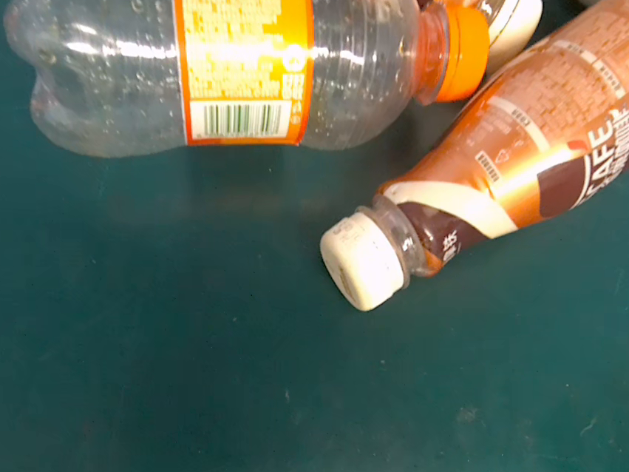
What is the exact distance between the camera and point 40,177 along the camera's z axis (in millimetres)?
190

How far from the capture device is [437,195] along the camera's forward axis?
17.9cm

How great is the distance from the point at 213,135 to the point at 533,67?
4.54 inches

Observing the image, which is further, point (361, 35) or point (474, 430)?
point (474, 430)

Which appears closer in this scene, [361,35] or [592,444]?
[361,35]

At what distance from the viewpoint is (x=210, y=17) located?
6.09 inches

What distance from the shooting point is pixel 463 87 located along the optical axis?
198mm

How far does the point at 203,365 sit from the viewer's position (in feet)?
0.60

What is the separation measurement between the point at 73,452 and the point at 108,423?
14mm

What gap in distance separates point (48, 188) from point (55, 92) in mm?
48

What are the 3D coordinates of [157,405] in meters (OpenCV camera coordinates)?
(-0.058, 0.059, 0.174)

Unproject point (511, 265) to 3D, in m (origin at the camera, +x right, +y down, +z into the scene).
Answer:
(0.087, 0.014, 0.220)

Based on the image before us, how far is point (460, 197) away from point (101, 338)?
138 mm

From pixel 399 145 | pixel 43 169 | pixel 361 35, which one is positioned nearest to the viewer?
pixel 361 35

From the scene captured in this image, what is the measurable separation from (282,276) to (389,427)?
0.231ft

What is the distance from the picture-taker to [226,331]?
0.19 metres

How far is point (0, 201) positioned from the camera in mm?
185

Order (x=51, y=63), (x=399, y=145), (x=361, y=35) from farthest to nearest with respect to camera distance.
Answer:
1. (x=399, y=145)
2. (x=361, y=35)
3. (x=51, y=63)

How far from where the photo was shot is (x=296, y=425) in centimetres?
18.2

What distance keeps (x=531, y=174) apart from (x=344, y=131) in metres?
0.07

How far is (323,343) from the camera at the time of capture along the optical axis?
0.19 m

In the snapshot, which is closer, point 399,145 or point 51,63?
point 51,63

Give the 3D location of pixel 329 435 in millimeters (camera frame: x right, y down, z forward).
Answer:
(6, 73, 183)
